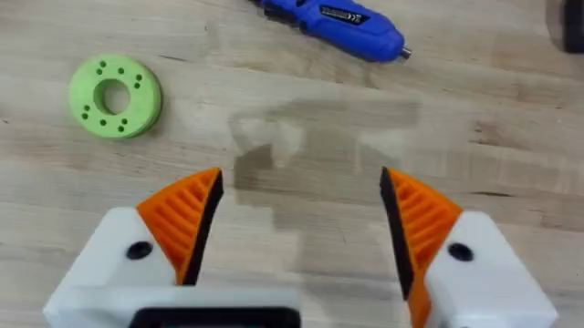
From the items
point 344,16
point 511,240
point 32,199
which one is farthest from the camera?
point 511,240

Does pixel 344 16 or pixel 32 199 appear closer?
pixel 344 16

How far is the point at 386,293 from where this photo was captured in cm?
40.6

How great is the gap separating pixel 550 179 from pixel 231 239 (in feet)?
1.30

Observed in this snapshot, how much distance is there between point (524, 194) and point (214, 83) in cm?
39.5

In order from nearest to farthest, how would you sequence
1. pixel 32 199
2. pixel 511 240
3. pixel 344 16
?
pixel 344 16
pixel 32 199
pixel 511 240

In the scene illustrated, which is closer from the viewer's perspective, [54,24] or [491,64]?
[54,24]

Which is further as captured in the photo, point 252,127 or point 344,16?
point 252,127

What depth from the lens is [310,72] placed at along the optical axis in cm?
38.2

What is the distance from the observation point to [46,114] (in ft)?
1.19

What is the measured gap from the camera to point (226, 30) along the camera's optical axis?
1.219 feet

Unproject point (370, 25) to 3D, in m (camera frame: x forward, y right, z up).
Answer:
(0.340, 0.076, 0.136)

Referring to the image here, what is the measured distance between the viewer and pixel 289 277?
1.299 ft

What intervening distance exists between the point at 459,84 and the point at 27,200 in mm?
508

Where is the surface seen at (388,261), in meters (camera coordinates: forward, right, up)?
(0.404, 0.112, -0.123)

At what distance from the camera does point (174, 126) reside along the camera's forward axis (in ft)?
1.23

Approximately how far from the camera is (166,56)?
0.37m

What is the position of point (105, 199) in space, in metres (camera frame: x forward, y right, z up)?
(0.374, -0.213, -0.045)

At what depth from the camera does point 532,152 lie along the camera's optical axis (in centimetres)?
40.8

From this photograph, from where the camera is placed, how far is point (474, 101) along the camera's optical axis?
398 mm

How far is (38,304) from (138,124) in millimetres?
238

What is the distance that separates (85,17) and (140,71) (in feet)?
0.30

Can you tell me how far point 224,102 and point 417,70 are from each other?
0.23 metres
